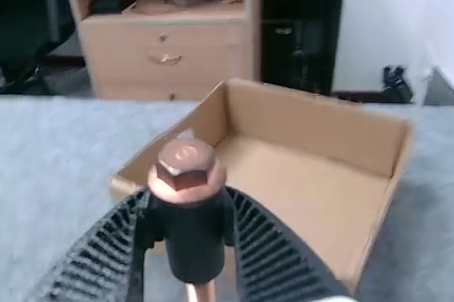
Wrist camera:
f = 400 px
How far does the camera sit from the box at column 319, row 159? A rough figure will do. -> The camera is 39 centimeters from the box at column 319, row 159.
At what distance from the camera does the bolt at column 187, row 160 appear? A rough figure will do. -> Somewhere near 11 centimeters.
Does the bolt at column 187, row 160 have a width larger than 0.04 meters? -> no
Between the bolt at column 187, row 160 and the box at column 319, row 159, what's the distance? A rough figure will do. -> It's about 29 centimeters.
